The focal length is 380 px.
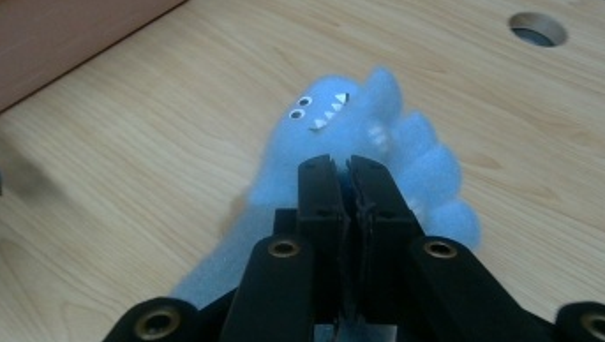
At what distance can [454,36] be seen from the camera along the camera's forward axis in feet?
1.074

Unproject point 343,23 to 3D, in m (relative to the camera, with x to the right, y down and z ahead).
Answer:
(0.035, -0.128, 0.333)

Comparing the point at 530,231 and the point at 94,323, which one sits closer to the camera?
the point at 94,323

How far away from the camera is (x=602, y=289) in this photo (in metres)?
0.206

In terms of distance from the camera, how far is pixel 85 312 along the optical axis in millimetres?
194

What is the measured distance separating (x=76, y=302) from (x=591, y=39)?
42.8 centimetres

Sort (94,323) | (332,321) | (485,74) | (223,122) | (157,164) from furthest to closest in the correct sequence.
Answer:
(485,74), (223,122), (157,164), (94,323), (332,321)

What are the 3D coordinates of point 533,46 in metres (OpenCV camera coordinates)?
(0.194, -0.105, 0.321)

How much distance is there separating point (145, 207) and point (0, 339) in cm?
9.2

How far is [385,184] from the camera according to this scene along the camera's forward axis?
3.69 inches

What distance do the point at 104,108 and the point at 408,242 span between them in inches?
10.24

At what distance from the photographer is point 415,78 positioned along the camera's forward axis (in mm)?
297

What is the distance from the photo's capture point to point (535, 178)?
246 mm

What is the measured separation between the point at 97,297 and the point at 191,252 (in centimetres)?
5.2

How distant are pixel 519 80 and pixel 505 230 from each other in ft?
0.452

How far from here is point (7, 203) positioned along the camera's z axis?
0.748ft

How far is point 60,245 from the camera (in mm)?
214

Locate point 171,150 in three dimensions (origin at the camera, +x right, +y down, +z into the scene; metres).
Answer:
(-0.086, -0.013, 0.253)

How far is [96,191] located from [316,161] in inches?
6.93

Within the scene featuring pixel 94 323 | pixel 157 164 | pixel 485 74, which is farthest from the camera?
pixel 485 74

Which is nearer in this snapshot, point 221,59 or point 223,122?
point 223,122

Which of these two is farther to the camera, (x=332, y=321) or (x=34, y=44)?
(x=34, y=44)

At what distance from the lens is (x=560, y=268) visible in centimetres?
21.2
